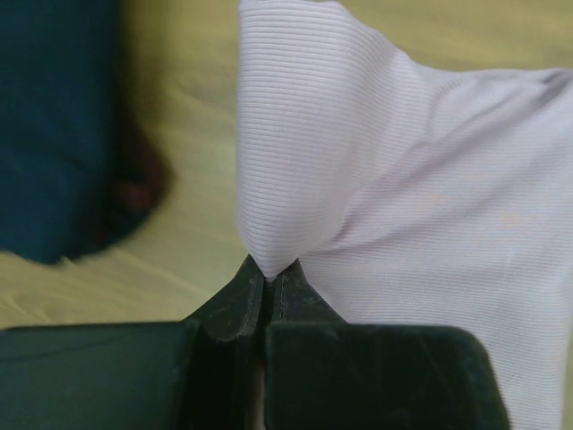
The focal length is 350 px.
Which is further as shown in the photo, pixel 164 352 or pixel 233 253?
pixel 233 253

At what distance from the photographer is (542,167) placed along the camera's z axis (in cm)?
15.3

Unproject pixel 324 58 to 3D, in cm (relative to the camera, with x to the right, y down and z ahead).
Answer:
(1.1, -4.8, 10.3)

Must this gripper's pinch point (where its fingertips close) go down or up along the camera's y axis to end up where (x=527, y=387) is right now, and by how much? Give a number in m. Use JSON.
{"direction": "down", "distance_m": 0.064}

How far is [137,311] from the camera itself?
0.735ft

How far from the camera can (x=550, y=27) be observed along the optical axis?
160 mm

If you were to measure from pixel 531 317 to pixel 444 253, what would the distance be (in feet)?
0.16

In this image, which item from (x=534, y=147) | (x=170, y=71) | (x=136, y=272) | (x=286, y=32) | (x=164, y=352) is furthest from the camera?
(x=136, y=272)

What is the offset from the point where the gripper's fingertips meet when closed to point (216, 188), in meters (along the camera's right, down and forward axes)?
(-0.036, -0.034, 0.053)

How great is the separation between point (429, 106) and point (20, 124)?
200mm

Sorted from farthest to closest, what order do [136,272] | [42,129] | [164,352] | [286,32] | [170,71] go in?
1. [136,272]
2. [170,71]
3. [42,129]
4. [286,32]
5. [164,352]

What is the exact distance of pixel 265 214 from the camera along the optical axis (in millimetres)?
109

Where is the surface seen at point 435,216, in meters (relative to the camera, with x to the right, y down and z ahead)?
(0.068, -0.002, 0.163)

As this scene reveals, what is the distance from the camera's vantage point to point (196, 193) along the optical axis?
20.5cm

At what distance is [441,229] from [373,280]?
1.58 inches

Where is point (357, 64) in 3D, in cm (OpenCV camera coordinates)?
(2.2, -4.9, 11.0)

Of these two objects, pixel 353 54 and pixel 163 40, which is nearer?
pixel 353 54

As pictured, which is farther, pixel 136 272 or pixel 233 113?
pixel 136 272

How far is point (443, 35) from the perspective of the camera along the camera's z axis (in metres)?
0.17

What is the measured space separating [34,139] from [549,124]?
24.5 cm

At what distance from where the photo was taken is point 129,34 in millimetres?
199

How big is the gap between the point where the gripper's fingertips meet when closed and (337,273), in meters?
0.04

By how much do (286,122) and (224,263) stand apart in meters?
0.12

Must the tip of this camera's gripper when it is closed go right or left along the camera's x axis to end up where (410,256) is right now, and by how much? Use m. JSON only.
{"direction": "right", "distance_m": 0.064}

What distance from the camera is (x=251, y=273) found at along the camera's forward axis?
0.367 ft

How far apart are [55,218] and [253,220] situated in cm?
13.6

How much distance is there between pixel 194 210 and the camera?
0.21m
